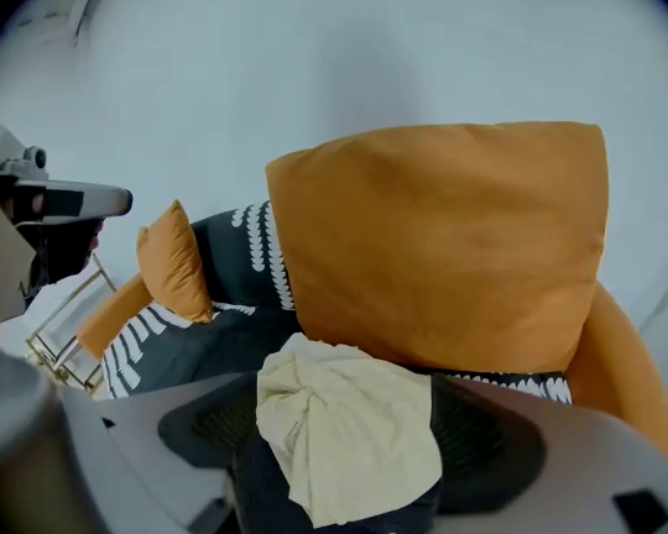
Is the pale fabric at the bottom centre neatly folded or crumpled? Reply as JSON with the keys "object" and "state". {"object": "pale fabric", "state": "crumpled"}
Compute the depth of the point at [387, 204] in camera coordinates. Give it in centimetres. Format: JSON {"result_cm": 20.7}
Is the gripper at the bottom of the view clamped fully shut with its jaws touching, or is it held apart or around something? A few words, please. Around something, a cream fabric
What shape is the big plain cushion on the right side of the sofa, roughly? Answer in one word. Rectangular
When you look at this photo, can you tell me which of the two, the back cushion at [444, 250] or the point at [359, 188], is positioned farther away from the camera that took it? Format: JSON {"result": "point at [359, 188]"}
